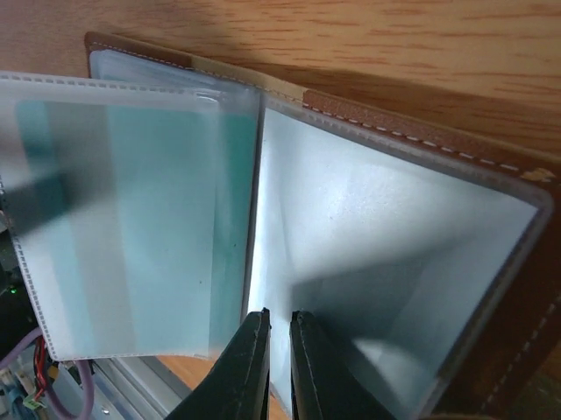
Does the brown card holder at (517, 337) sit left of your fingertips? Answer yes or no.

No.

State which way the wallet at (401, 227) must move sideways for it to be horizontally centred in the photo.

left

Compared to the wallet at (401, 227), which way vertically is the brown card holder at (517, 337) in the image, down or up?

down

